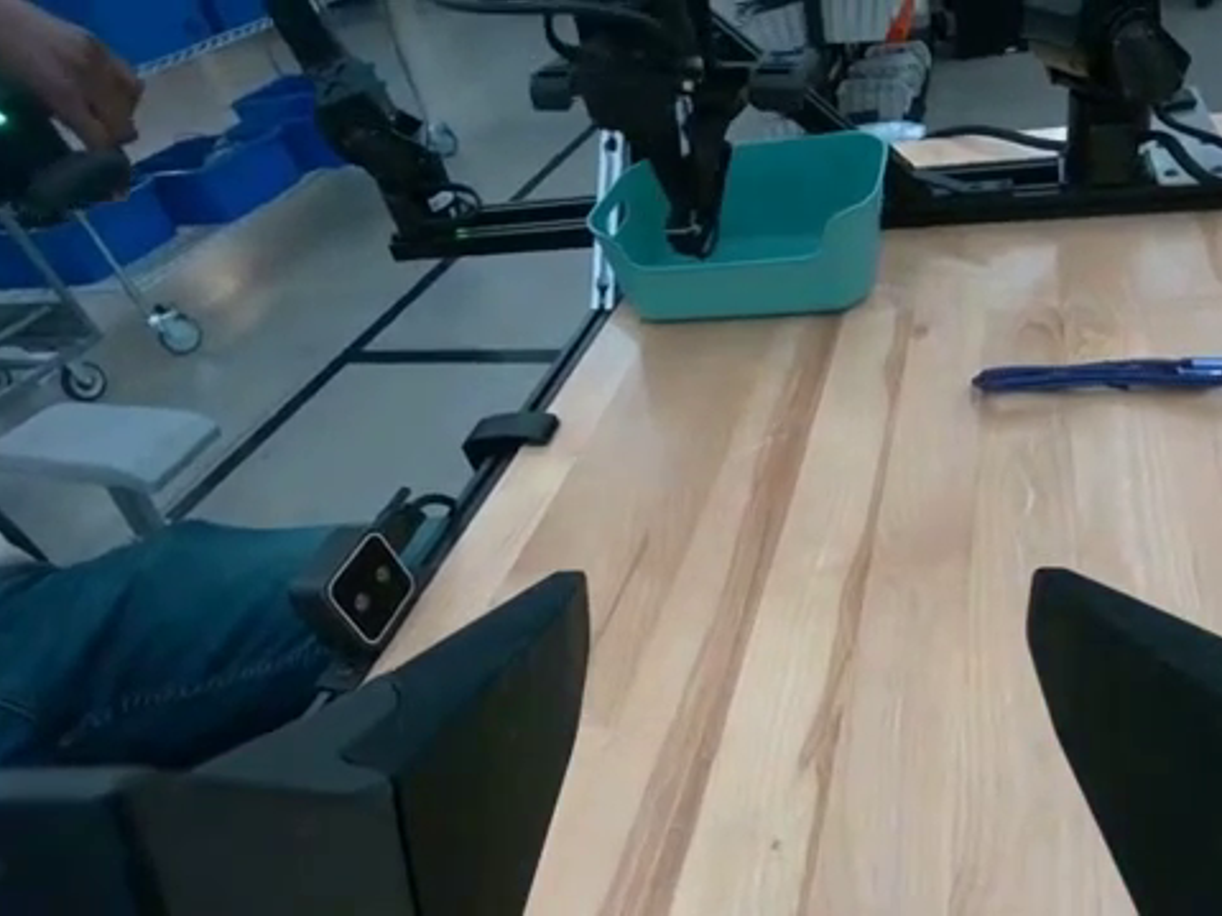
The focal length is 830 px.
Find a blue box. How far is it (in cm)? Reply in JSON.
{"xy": [220, 177], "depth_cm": 263.9}
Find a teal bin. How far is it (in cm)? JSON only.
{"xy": [787, 266], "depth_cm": 53.1}
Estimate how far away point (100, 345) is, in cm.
255.1
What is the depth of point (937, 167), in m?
0.673
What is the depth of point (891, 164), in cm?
60.9
